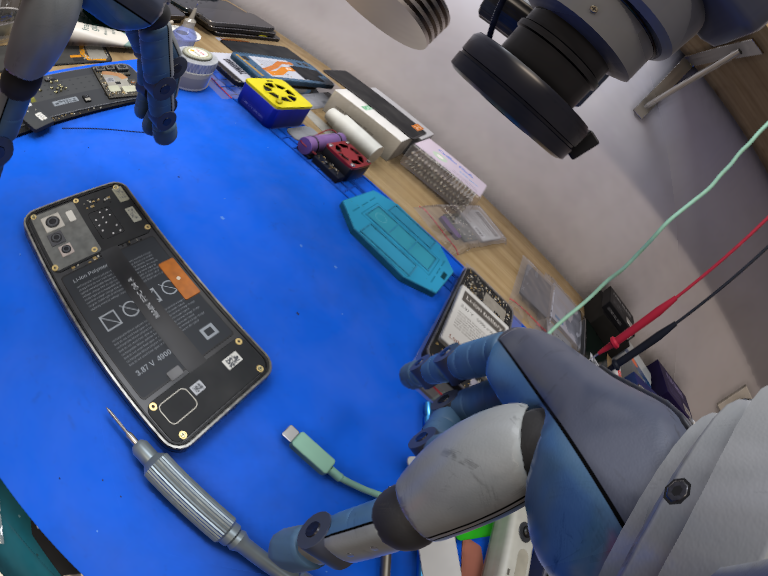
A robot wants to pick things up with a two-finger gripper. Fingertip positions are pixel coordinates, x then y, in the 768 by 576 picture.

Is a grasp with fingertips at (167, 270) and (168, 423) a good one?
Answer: No

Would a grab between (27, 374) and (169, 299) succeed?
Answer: No

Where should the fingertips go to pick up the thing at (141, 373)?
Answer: [[63, 335], [193, 264]]

